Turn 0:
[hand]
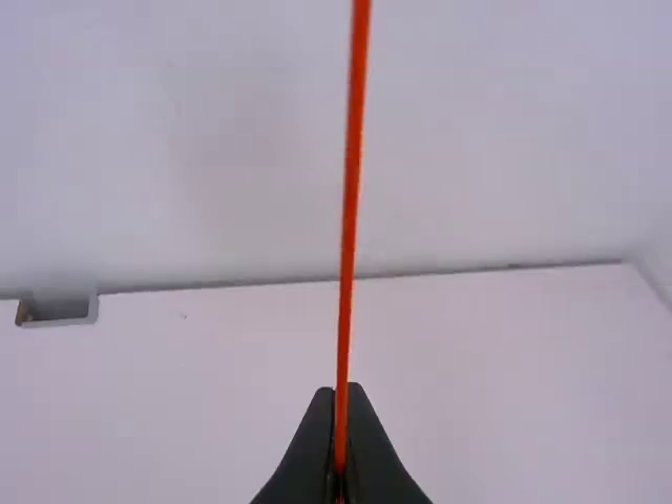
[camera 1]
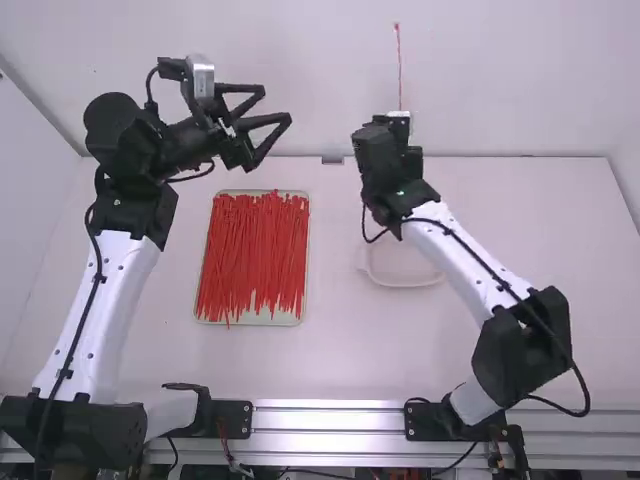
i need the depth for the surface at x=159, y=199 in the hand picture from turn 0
approximately 35.4 cm
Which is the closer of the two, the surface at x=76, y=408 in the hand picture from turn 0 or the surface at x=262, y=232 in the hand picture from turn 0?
the surface at x=76, y=408 in the hand picture from turn 0
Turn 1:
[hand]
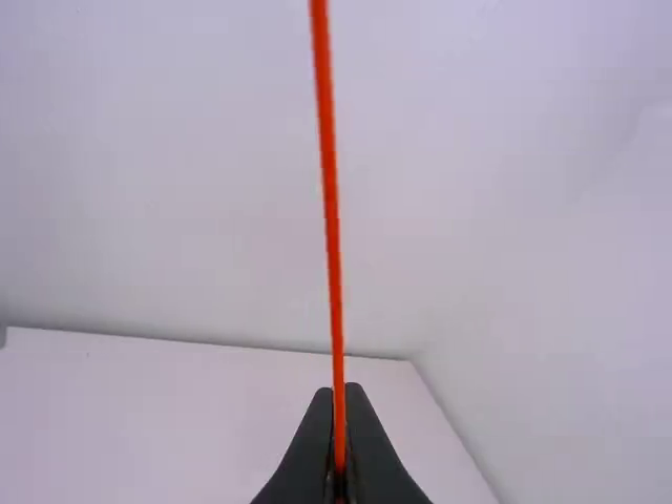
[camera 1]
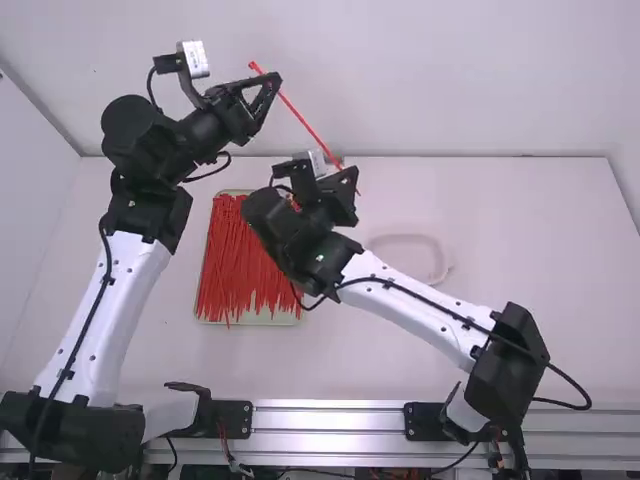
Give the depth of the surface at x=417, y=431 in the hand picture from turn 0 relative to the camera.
approximately 40.3 cm
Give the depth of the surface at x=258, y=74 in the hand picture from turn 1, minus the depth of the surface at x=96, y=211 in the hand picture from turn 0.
6.6 cm
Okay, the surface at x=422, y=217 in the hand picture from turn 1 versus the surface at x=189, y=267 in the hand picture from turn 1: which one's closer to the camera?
the surface at x=189, y=267 in the hand picture from turn 1
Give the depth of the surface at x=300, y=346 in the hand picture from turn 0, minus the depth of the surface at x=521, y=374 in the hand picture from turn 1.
-36.2 cm
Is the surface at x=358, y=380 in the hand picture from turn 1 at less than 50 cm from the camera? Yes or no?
no
